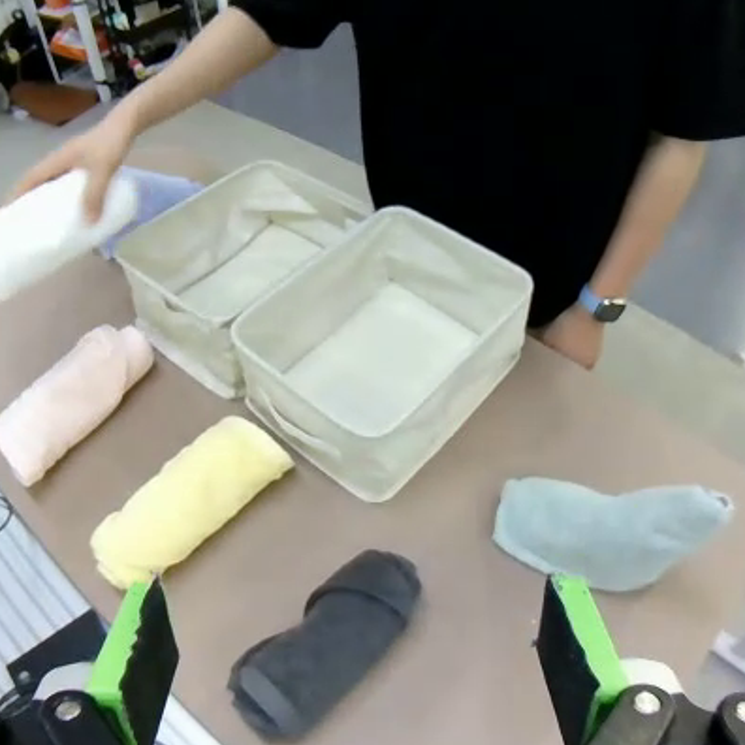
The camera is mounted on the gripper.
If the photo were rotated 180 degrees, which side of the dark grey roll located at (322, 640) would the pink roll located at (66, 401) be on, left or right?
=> right
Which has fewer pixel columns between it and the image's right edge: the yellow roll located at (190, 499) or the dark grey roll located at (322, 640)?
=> the dark grey roll
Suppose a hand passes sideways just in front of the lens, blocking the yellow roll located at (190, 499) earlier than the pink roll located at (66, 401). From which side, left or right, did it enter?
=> right
